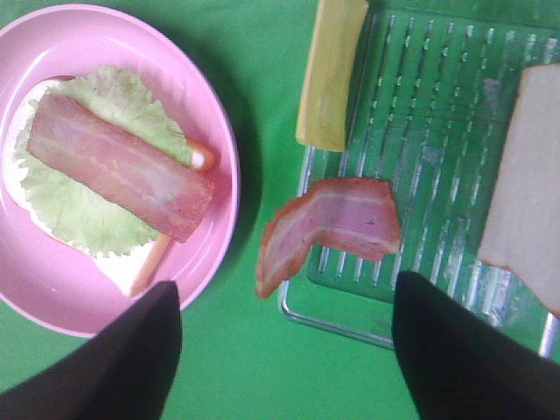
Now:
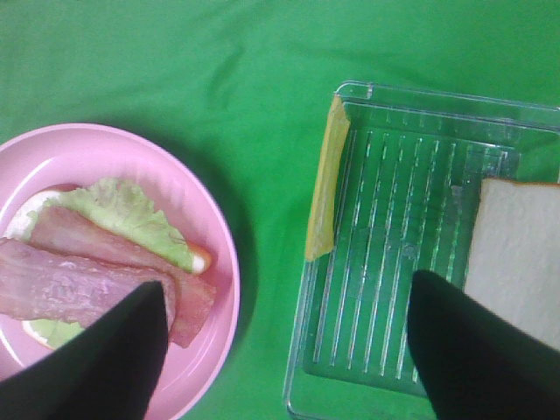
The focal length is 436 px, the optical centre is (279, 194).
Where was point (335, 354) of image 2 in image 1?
[343, 265]
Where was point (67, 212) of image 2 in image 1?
[67, 100]
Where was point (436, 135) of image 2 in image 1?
[470, 18]
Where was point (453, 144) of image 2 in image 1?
[490, 30]
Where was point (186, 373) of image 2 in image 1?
[186, 272]
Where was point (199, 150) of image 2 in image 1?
[203, 41]
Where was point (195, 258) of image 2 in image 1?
[194, 153]
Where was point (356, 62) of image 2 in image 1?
out of view
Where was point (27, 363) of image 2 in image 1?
[37, 256]
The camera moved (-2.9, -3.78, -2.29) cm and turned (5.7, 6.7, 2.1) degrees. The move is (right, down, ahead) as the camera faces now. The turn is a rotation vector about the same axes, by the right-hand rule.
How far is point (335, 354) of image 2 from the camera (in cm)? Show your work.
Same point in image 1: (343, 265)
Lens distortion: small
Without the rotation = (343, 265) rotated by (-5.7, -6.7, -2.1) degrees = (296, 308)
Disparity in y = 308 - 354 = -46 px
Pixels from centre = 308 - 194 = 114 px
Depth = (focal length * move down - pixels from centre * move ahead) / disparity = (436 * (-3.78) - 114 * (-2.29)) / (-46) = (-1648.08 - (-261.06)) / (-46) = -1387.02 / (-46) = 30.2 cm
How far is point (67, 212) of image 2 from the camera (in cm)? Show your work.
Same point in image 1: (67, 100)
Lens distortion: small
Without the rotation = (67, 100) rotated by (-5.7, -6.7, -2.1) degrees = (1, 149)
Disparity in x = 1 - 67 = -66 px
Pixels from centre = 1 - 279 = -278 px
Depth = (focal length * move right - pixels from centre * move ahead) / disparity = (436 * (-2.9) - (-278) * (-2.29)) / (-66) = (-1264.4 - 636.62) / (-66) = -1901.02 / (-66) = 28.8 cm
